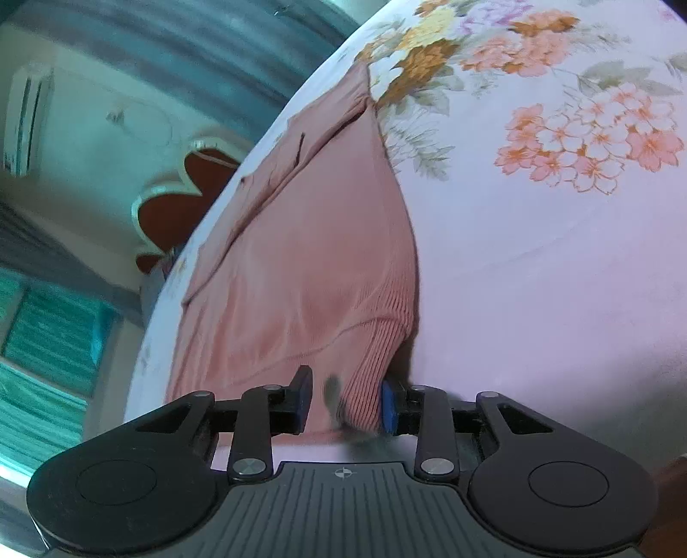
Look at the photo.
(1) Depth of the spot at pixel (165, 88) from the viewer?
Solution: ~122 cm.
(2) What's the depth to the spot at pixel (266, 70)?
Solution: ~125 cm.
(3) In three-dimensional space, how far apart are the spot at pixel (165, 88) and the red headboard seen at (172, 214)?
Solution: ~94 cm.
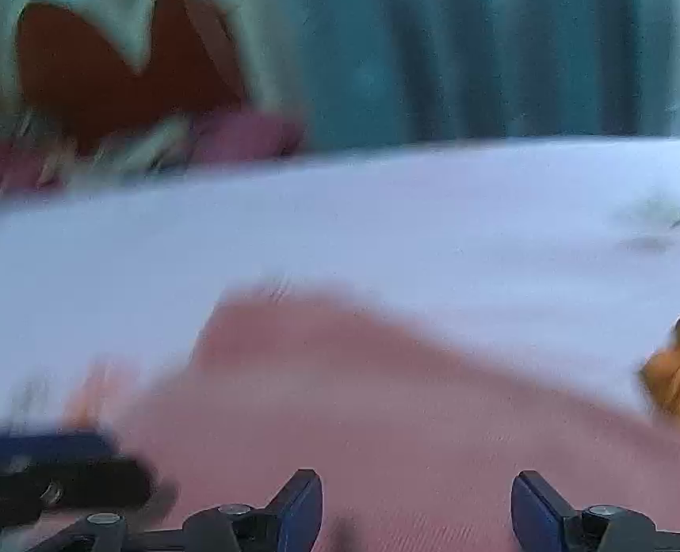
(4) Depth of the spot at pixel (203, 215) from the viewer?
Solution: ~49 cm.
(5) What's the depth to the red headboard seen at (97, 87)?
Solution: ~169 cm.
(6) In three-dimensional space, how far apart are the floral bedsheet seen at (496, 237) and the red headboard seen at (97, 87)?
Solution: ~171 cm.
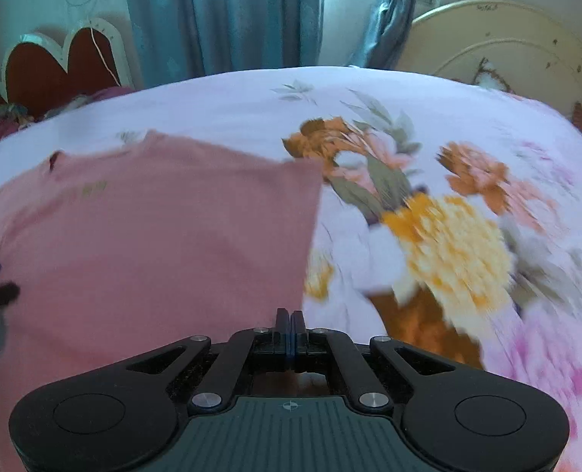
(7) Depth of the bed sheet seen at (443, 234) from the viewer?
Solution: ~20 cm.
(8) What's the depth to the spot at pixel (157, 381)?
Solution: ~6 cm.
(9) In three-dimensional space, how far apart are the bed sheet seen at (443, 234) and the spot at pixel (344, 55)?
Solution: ~123 cm.
